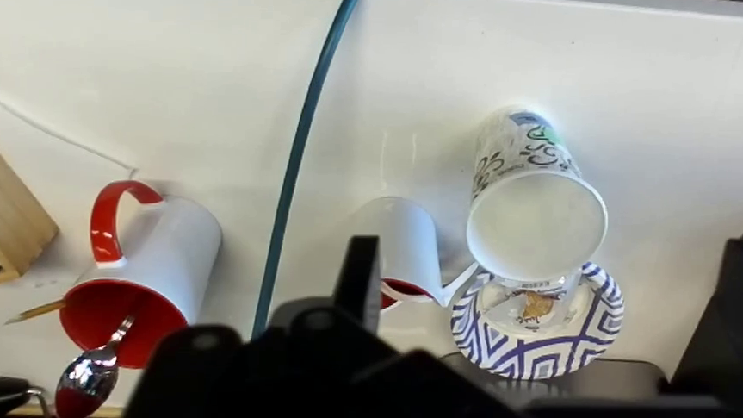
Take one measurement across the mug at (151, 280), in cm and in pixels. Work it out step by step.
Physical size ≈ 7.8 cm
Endpoints: (95, 262), (203, 297)
Apparent size = sqrt((203 - 95)^2 + (297 - 262)^2) = 114 px
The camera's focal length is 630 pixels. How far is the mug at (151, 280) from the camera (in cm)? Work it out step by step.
Depth = focal length * physical size / apparent size = 630 * 7.8 / 114 = 43.1 cm
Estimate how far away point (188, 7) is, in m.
0.429
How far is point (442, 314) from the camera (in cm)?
58.9
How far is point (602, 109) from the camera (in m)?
0.467
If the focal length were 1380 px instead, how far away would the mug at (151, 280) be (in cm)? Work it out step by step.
Depth = focal length * physical size / apparent size = 1380 * 7.8 / 114 = 94.4 cm
